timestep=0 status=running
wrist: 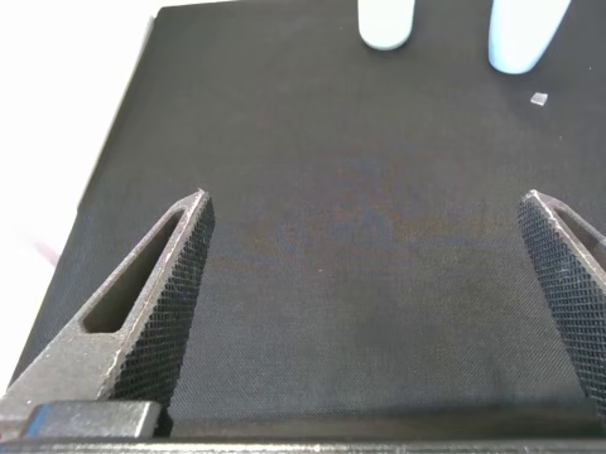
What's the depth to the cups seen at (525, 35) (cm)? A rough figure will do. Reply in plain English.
Looking through the camera, the cups seen at (525, 35) is about 41 centimeters away.
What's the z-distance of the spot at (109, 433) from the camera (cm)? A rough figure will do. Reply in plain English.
The depth of the spot at (109, 433) is 6 centimeters.
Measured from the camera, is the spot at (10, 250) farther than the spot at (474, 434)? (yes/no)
yes
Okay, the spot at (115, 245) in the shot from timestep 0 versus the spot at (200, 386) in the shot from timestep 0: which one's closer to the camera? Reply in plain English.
Comparing how far the spot at (115, 245) in the shot from timestep 0 and the spot at (200, 386) in the shot from timestep 0 are from the camera, the nearer is the spot at (200, 386) in the shot from timestep 0.
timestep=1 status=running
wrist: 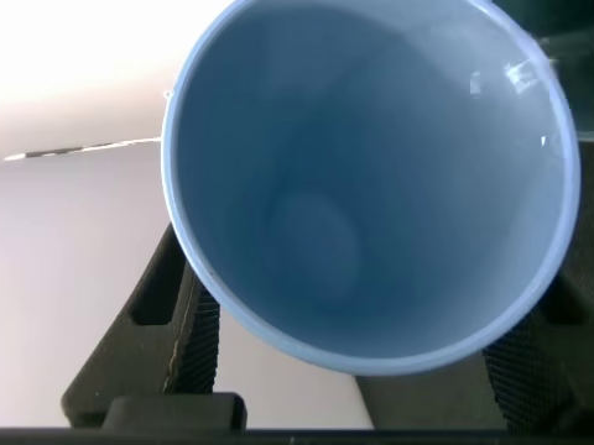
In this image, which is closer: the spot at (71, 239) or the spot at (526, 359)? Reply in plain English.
Of the spot at (71, 239) and the spot at (526, 359), the shallower in depth is the spot at (526, 359).
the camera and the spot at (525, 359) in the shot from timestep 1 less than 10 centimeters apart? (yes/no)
yes
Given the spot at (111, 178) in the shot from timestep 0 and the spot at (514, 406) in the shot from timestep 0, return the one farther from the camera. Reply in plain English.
Measured from the camera, the farther of the spot at (111, 178) in the shot from timestep 0 and the spot at (514, 406) in the shot from timestep 0 is the spot at (111, 178) in the shot from timestep 0.
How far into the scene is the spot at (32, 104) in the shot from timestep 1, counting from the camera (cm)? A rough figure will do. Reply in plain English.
Relative to the camera, the spot at (32, 104) in the shot from timestep 1 sits at a depth of 36 centimeters.
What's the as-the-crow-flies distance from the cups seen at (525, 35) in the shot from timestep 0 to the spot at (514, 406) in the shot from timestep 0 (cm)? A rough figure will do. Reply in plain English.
A string stretched from the cups seen at (525, 35) in the shot from timestep 0 to the spot at (514, 406) in the shot from timestep 0 would measure 36 centimeters.
